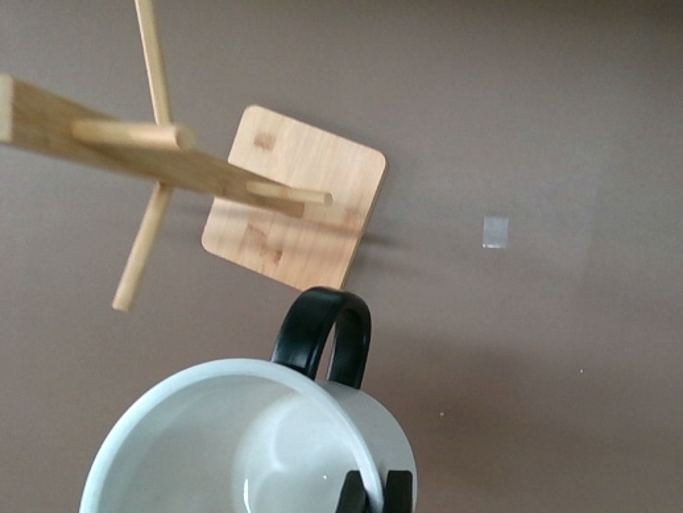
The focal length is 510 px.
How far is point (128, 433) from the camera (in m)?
0.163
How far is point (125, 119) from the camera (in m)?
0.548
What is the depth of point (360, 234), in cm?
51.0
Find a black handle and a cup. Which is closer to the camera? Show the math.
Black handle: at (323, 307), depth ~ 17.6 cm
Cup: at (239, 450), depth ~ 19.9 cm
Compare the depths: 17.6 < 19.9
Closer: black handle
